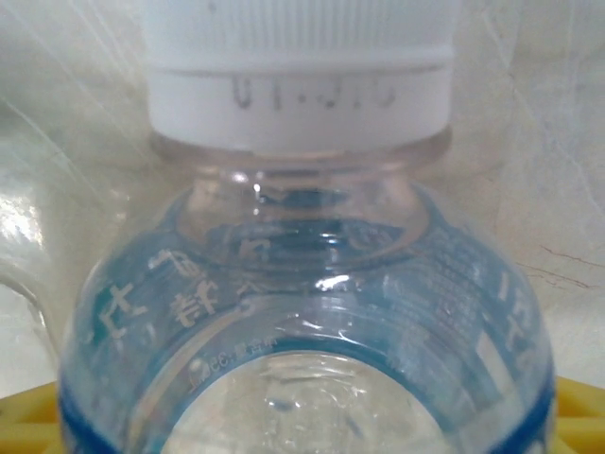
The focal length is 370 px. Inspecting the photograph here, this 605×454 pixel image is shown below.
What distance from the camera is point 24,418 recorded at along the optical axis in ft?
0.198

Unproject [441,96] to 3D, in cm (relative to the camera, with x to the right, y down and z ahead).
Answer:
(2.8, -2.6, 7.2)

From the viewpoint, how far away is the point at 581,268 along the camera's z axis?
9.3cm

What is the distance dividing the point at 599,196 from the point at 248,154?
79 millimetres

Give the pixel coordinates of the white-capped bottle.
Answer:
(302, 312)

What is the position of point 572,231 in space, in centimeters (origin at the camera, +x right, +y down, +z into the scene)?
(6.5, 0.1, 8.7)

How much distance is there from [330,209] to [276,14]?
41 millimetres

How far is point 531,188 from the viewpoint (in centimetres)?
8.2

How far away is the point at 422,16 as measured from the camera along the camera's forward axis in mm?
65

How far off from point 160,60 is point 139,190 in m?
0.027

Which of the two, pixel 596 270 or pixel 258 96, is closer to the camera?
pixel 258 96

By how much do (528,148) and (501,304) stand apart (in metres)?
0.041

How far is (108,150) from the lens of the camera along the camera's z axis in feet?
0.247

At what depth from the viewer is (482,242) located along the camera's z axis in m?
0.088

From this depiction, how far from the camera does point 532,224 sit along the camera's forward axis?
86 mm

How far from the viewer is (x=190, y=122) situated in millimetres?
74

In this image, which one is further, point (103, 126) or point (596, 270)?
point (596, 270)

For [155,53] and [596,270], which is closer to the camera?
[155,53]
